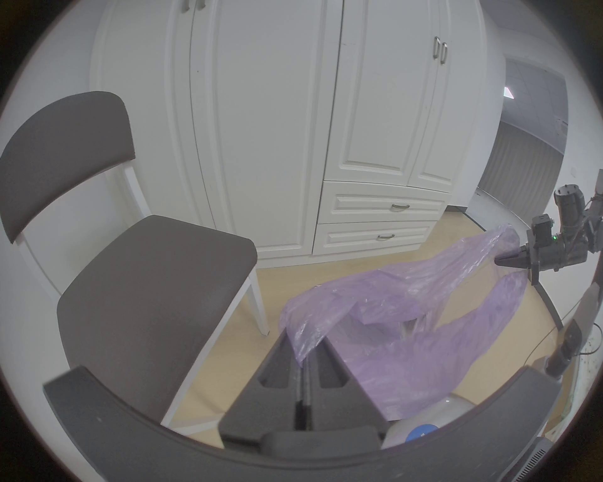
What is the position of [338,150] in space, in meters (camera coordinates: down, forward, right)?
(-0.299, 0.479, 0.119)

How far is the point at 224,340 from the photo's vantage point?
0.510 m

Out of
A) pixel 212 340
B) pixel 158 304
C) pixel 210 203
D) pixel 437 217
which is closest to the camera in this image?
pixel 158 304

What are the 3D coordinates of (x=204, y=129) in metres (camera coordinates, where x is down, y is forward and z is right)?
(-0.316, 0.356, -0.273)

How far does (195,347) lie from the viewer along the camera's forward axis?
0.148 metres

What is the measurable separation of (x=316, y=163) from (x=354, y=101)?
0.231 meters

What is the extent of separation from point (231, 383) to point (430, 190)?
1.155 m

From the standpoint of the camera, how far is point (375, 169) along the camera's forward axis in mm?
546

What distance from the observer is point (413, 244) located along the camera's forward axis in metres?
0.928

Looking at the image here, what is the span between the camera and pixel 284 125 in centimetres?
40.2

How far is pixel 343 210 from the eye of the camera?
639mm

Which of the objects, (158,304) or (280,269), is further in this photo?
(280,269)

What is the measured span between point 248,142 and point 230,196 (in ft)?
0.612

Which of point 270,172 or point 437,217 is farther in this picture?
point 437,217

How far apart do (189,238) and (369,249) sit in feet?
2.702

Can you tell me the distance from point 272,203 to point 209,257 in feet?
1.170

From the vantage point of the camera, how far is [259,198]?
54.1cm

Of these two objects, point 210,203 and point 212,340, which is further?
point 210,203

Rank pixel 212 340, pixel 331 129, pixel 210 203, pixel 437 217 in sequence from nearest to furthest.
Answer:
1. pixel 212 340
2. pixel 331 129
3. pixel 210 203
4. pixel 437 217

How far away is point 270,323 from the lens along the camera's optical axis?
1.929ft

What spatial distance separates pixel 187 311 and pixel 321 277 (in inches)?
26.00

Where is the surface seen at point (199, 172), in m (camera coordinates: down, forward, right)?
(-0.217, 0.432, -0.319)

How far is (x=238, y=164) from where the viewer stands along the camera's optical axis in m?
0.448
